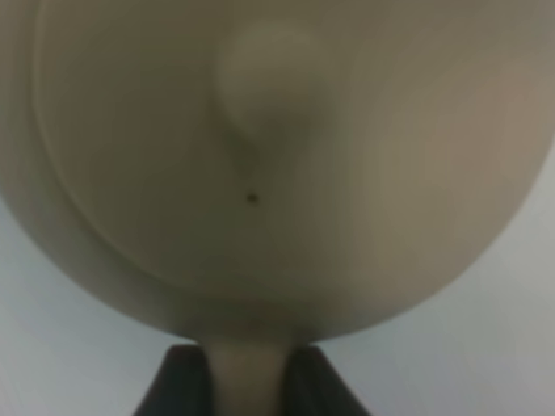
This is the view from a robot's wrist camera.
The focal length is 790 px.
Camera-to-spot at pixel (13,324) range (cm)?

About 34.5 centimetres from the camera.

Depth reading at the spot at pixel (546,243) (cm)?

Depth: 25.6 centimetres.

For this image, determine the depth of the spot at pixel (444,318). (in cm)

About 27.5 centimetres.

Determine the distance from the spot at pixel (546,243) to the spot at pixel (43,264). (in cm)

Approximately 19.7 centimetres.

